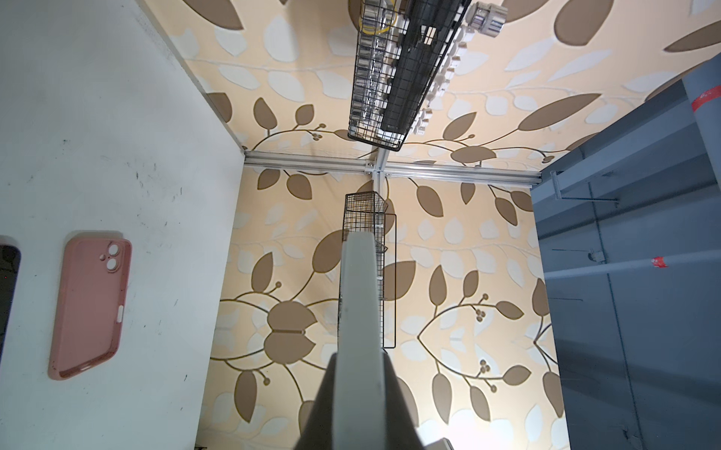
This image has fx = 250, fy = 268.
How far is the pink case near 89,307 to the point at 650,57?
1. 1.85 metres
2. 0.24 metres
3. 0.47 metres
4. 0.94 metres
4.
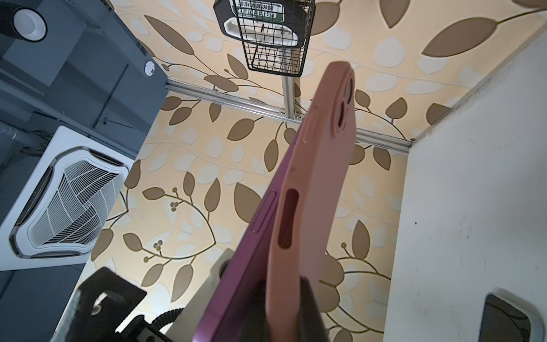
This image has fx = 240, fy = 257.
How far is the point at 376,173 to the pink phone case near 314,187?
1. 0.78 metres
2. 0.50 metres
1.
